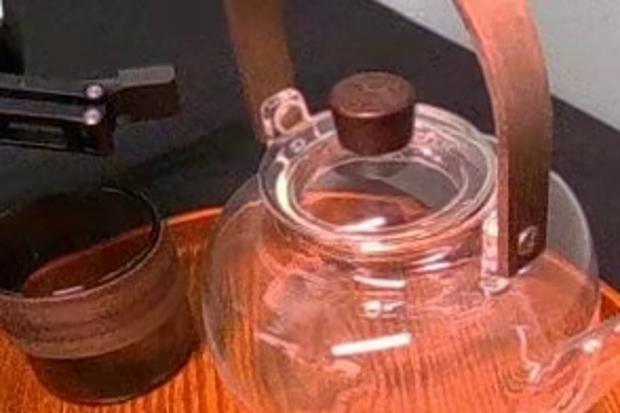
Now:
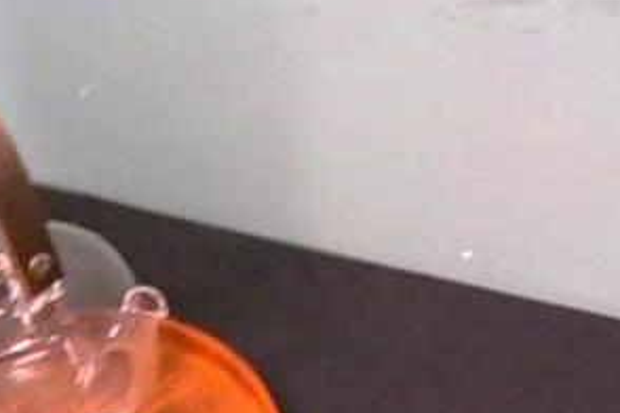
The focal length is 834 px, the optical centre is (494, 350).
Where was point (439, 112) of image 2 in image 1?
out of view
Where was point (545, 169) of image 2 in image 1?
out of view
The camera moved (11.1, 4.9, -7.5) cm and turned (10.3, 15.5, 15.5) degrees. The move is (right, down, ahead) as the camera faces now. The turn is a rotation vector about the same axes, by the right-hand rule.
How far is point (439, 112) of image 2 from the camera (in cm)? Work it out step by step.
In image 1: out of view, so can't triangulate
Depth by eye: about 42.4 cm
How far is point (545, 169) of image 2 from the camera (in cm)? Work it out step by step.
In image 1: out of view, so can't triangulate
Depth by eye: about 41.3 cm
